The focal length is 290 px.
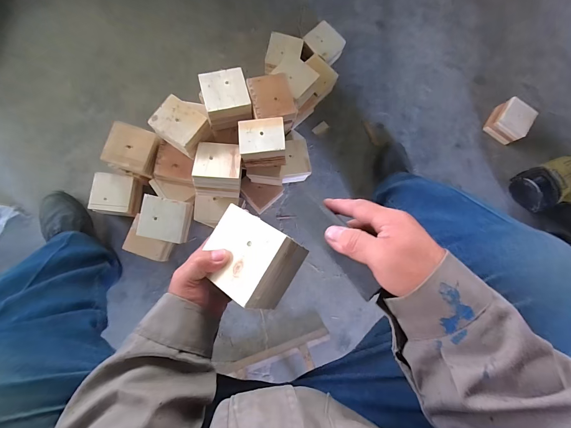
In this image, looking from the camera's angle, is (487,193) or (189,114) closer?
(189,114)

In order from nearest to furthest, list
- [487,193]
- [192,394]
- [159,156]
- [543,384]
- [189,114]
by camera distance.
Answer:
[543,384], [192,394], [189,114], [159,156], [487,193]

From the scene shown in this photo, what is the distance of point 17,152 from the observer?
0.78 metres

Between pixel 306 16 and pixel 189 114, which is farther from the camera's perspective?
pixel 306 16

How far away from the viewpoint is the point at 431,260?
0.828ft

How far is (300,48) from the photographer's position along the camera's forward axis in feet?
2.63

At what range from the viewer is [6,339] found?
0.33 metres

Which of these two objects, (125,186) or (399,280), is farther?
(125,186)

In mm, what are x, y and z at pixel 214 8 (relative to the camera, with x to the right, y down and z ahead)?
(-216, -625, 867)

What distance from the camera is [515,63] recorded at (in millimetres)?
907

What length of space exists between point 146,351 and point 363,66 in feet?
3.01

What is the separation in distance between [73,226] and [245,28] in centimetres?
72.5

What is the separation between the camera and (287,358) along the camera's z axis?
2.424ft

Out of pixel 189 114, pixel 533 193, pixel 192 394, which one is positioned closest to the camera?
pixel 192 394

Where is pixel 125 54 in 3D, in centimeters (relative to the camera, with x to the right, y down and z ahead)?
(-49.2, -49.2, 87.9)

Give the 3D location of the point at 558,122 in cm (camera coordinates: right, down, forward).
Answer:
(90.5, -30.5, 94.9)

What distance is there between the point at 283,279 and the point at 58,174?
82.9 centimetres

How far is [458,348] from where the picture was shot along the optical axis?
0.24 m

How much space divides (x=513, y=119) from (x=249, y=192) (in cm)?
77.9

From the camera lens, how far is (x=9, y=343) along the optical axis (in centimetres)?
32.4

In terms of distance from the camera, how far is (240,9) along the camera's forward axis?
0.86 meters

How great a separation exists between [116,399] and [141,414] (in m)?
0.04

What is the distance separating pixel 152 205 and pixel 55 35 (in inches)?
28.76
